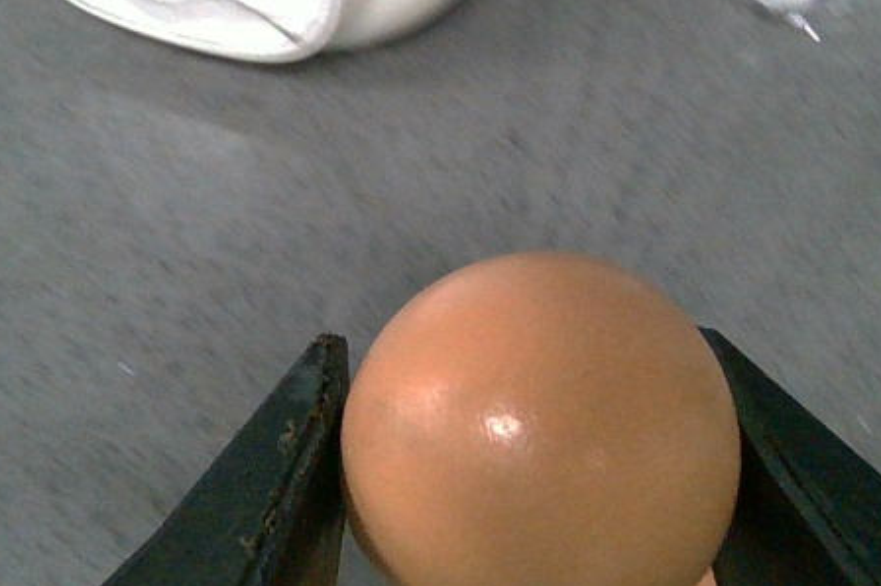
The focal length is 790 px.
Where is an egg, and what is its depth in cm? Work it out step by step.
Pixel: (539, 429)
Edges: (343, 448), (738, 448)
Span in pixels = 738 - 343 = 395 px
Actual span ≈ 3.9 cm
Distance from the camera = focal length × actual span / span in pixels = 790 × 3.9 / 395 = 7.8 cm
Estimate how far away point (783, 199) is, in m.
0.296
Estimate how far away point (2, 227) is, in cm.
27.8
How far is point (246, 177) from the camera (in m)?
0.295
